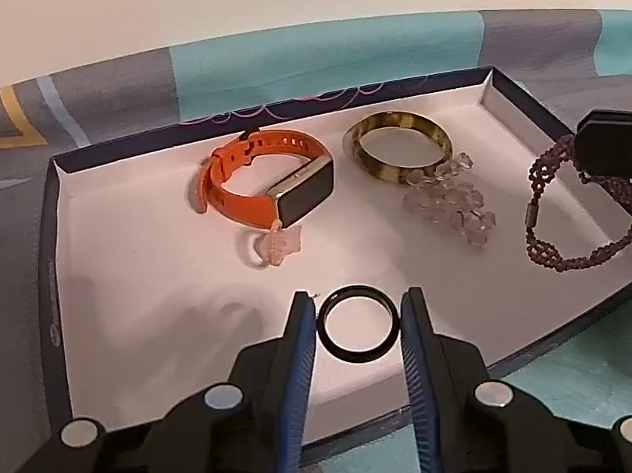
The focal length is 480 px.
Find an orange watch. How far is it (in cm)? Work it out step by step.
Position in the image: (310, 183)
Opposite edges: (206, 159), (330, 194)
Size in the image = sqrt((330 - 206)^2 + (194 - 159)^2) = 129 px
Physical size: about 7.0 cm
Distance = focal length * physical size / size in the image = 480 * 7.0 / 129 = 26.0 cm
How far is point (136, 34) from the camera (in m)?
0.29
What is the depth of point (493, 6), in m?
0.40
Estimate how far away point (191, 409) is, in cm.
7.4
